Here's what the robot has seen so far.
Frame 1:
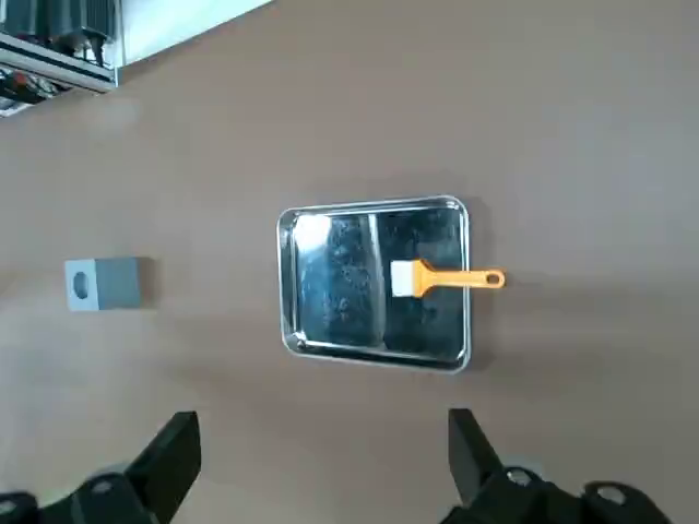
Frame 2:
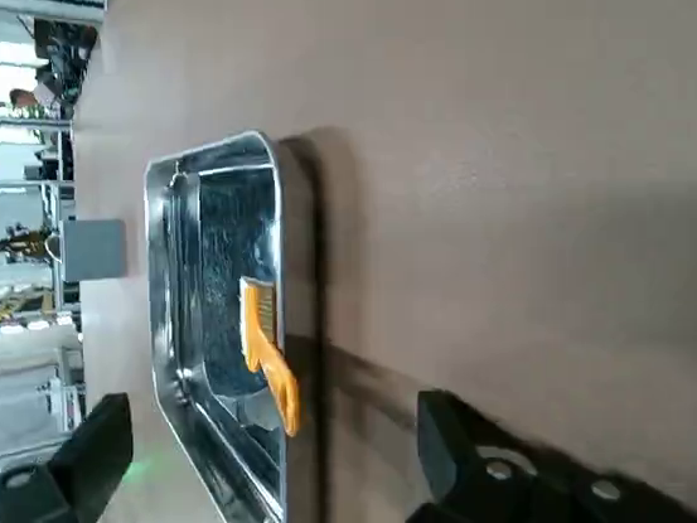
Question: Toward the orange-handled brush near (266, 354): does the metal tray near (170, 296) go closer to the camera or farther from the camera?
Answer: closer

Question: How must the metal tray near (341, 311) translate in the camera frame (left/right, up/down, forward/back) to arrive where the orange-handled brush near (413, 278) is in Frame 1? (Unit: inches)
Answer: right: 3 inches, up: 2 inches, back: 2 inches

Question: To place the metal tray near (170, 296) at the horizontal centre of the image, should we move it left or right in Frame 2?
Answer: right

